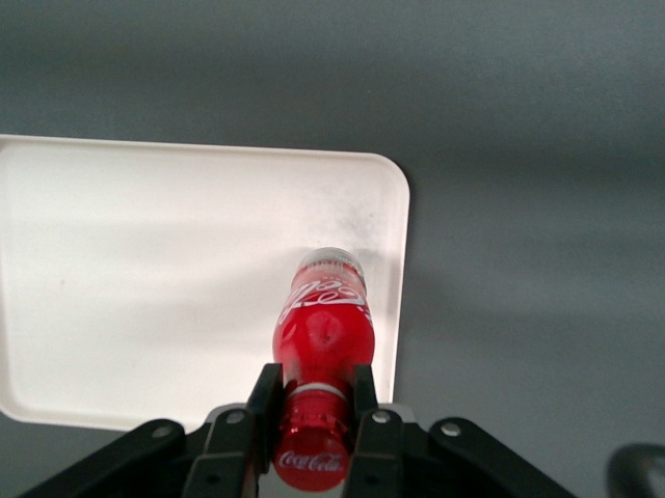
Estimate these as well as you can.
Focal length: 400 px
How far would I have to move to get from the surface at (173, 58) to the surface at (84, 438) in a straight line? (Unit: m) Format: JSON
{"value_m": 0.372}

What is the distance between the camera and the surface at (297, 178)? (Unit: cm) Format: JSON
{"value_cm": 33.9}

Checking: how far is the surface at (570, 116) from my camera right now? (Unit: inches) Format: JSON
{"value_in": 12.7}

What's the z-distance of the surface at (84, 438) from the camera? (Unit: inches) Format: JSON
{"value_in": 15.5}

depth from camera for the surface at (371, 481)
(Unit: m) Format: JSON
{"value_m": 0.077}

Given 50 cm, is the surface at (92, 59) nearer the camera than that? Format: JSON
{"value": true}

